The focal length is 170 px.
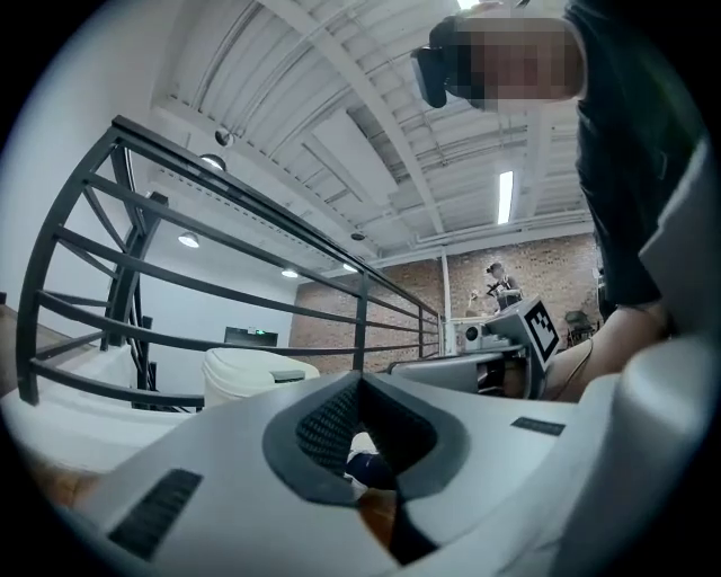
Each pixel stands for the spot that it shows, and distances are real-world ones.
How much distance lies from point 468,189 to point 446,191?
443 millimetres

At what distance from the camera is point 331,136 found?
5.973 ft

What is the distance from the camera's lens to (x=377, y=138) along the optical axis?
2090 mm

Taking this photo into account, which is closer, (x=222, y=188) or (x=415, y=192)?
(x=222, y=188)

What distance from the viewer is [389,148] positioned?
2.237 m

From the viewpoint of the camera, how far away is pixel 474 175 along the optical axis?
2.434 metres

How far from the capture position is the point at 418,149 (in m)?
2.209

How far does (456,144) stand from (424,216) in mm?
1774

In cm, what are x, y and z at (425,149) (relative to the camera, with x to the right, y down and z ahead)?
(103.1, -224.4, 218.9)

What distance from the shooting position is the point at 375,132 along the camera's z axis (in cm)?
200.4

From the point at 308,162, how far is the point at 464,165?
275.6 cm

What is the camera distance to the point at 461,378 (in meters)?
0.126

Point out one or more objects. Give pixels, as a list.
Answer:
- bin (242, 374)

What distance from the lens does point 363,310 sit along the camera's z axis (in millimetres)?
1272

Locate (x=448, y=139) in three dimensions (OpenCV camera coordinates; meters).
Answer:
(1.344, -2.292, 1.930)

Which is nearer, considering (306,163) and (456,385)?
(456,385)

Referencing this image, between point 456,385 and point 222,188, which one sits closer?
point 456,385

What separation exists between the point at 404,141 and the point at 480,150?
4.340 ft
